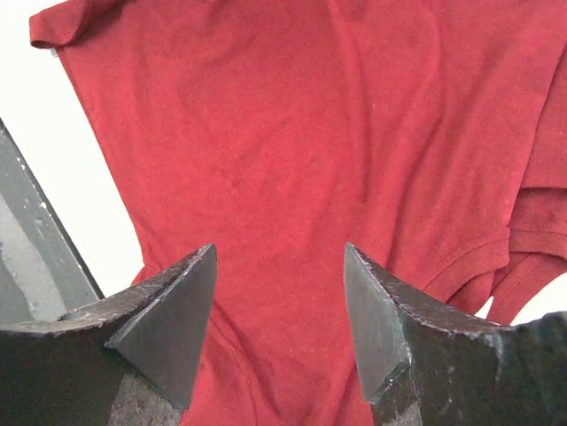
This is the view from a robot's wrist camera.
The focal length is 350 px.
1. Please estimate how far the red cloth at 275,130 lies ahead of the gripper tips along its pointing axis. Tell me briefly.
About 18.4 cm, forward only.
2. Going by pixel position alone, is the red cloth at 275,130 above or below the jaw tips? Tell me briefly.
The red cloth at 275,130 appears above the jaw tips in the 2D image.
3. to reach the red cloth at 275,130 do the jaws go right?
No
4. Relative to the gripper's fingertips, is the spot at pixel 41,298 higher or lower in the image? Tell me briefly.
The spot at pixel 41,298 is lower in the image.
